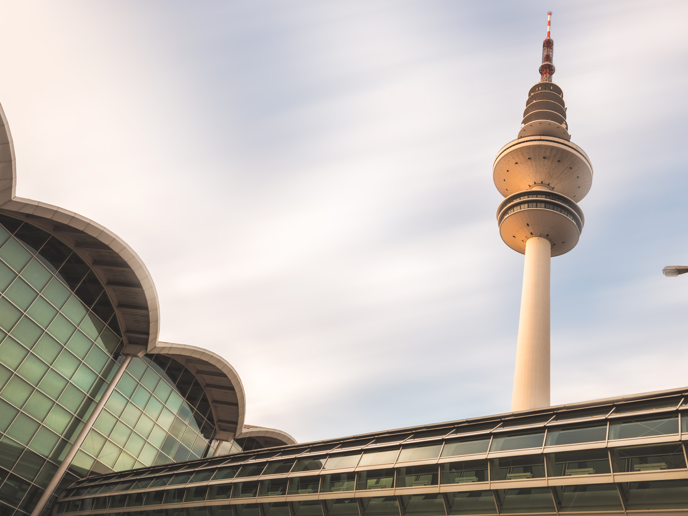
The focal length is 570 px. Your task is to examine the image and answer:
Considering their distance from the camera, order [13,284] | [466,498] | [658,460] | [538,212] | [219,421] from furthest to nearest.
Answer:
[538,212] > [219,421] > [13,284] > [466,498] > [658,460]

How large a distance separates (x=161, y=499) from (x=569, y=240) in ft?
157

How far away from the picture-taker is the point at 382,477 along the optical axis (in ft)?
76.2

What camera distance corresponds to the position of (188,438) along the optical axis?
42601 millimetres

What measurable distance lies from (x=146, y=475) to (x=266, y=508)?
1103 centimetres

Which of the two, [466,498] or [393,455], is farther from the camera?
[393,455]

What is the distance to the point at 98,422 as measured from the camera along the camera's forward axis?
3697 cm

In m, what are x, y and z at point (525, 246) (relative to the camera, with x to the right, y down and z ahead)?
(20.70, -1.33, 61.53)

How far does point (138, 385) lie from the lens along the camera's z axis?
3955 cm

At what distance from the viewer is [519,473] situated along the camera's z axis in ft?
62.9

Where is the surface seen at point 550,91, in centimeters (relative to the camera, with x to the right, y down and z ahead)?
(2825, -2266, 7359)

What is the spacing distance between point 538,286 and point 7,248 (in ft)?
139

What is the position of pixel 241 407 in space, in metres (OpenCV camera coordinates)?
(-7.15, 11.10, 43.91)

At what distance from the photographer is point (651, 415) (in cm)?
1718

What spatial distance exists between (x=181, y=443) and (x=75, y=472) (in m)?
7.22

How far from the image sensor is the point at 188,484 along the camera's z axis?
103 feet

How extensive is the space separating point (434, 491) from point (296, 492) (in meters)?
7.51

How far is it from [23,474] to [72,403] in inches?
160

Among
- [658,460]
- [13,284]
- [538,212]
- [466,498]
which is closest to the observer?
[658,460]

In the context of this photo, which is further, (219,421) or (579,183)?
(579,183)

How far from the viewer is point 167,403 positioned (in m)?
41.6

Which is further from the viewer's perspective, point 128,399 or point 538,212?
point 538,212

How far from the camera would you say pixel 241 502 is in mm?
28049
